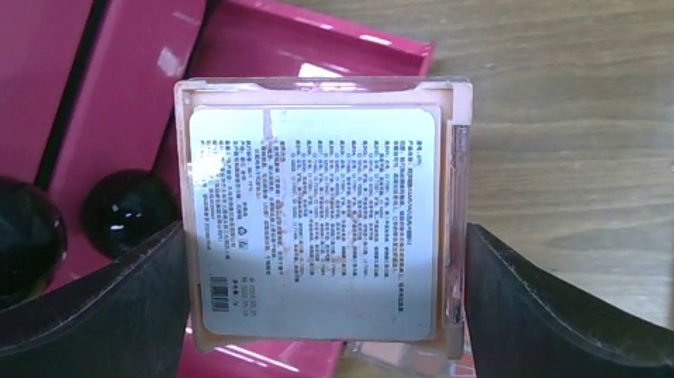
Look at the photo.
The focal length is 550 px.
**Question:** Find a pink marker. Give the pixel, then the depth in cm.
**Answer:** The camera can't see the pink marker from here.

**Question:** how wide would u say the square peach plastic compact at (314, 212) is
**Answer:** My estimate is 7.0 cm.

